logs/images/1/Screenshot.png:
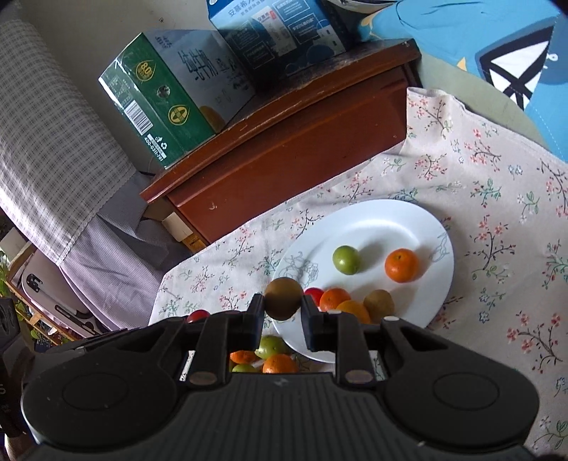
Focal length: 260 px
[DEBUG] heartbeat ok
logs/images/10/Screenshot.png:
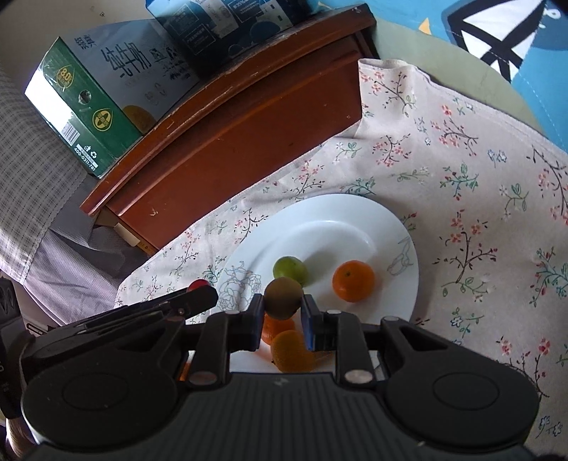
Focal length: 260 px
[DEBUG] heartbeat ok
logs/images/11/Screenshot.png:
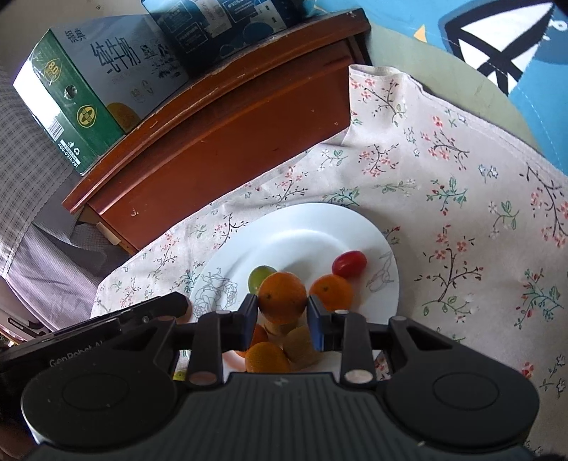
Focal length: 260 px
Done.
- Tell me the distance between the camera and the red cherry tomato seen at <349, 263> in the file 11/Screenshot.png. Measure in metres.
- 0.194 metres or so.
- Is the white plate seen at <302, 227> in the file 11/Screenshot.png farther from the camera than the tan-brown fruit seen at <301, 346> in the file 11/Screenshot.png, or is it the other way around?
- I think the white plate.
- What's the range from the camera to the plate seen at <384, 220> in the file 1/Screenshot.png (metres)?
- The depth is 0.293 metres.
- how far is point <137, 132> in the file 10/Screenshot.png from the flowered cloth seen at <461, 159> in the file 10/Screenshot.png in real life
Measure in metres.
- Straight line: 0.361 metres.
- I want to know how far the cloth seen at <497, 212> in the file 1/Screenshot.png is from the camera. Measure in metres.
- 0.210 metres, roughly.
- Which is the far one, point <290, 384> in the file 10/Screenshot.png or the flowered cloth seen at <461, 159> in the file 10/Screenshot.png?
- It's the flowered cloth seen at <461, 159> in the file 10/Screenshot.png.
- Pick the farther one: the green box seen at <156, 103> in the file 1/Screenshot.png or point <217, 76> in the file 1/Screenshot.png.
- The farther one is point <217, 76> in the file 1/Screenshot.png.
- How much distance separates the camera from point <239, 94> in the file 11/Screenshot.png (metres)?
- The depth is 0.269 metres.
